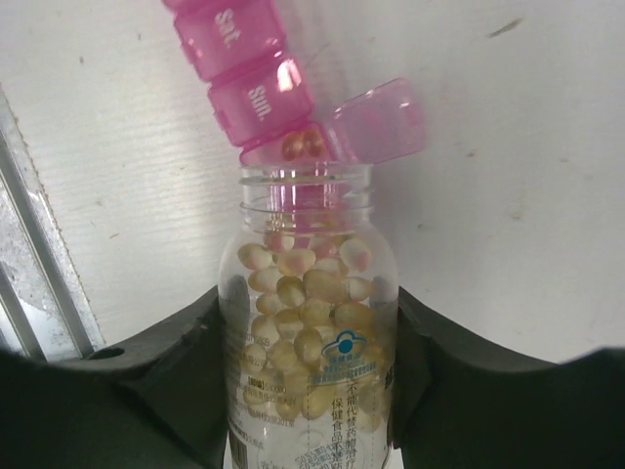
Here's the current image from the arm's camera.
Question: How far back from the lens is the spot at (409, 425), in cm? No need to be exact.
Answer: 10 cm

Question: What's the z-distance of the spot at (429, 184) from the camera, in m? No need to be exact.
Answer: 0.19 m

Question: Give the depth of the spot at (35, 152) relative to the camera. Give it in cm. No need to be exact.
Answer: 18 cm

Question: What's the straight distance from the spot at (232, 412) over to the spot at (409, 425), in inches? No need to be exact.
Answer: 2 in

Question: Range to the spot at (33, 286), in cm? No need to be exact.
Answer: 20 cm

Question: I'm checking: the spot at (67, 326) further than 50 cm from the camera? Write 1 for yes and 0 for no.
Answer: 0

